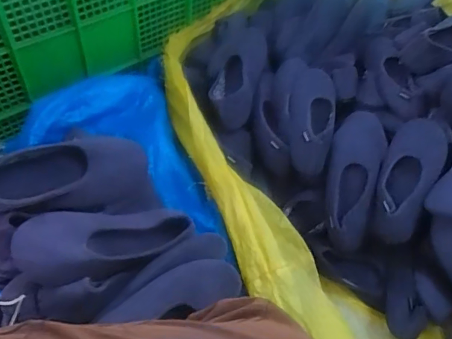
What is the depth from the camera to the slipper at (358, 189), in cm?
86.9
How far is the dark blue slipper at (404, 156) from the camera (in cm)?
85.7
